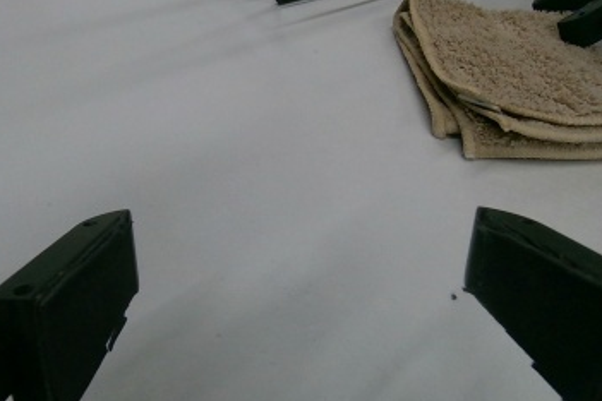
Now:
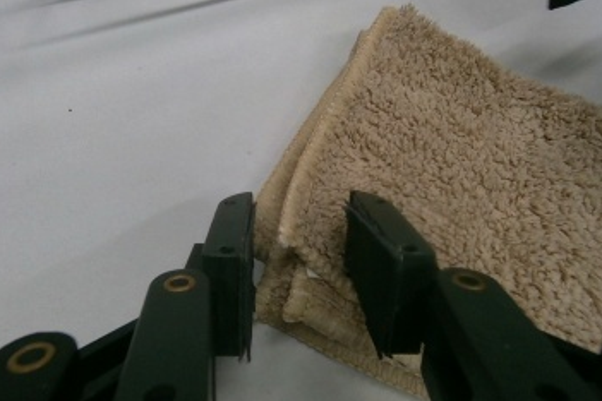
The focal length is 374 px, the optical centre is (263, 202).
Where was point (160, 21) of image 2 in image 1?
[337, 14]
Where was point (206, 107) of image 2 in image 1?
[382, 49]
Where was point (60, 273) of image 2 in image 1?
[349, 112]
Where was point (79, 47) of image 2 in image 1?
[303, 27]
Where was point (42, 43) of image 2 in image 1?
[284, 26]
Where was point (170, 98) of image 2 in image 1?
[362, 46]
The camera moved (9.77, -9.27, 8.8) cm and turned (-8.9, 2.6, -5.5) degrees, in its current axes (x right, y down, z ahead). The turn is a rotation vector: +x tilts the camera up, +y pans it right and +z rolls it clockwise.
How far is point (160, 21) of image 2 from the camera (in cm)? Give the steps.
Match in image 1: (337, 14)
Lens distortion: small
Without the rotation = (337, 14) rotated by (8.9, -2.6, 5.5) degrees = (348, -55)
Shift in x = 348 - 160 = 188 px
Pixels from centre = 348 - 263 = 85 px
Depth = (focal length · move right - pixels from centre · move ahead) / shift = (374 · 9.77 - 85 · 8.8) / 188 = (3653.98 - 748) / 188 = 2905.98 / 188 = 15.5 cm
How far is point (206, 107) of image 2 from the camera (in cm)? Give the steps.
Match in image 1: (382, 49)
Lens distortion: small
Without the rotation = (382, 49) rotated by (8.9, -2.6, 5.5) degrees = (390, -8)
Shift in x = 390 - 206 = 184 px
Pixels from centre = 390 - 263 = 127 px
Depth = (focal length · move right - pixels from centre · move ahead) / shift = (374 · 9.77 - 127 · 8.8) / 184 = (3653.98 - 1117.6) / 184 = 2536.38 / 184 = 13.8 cm
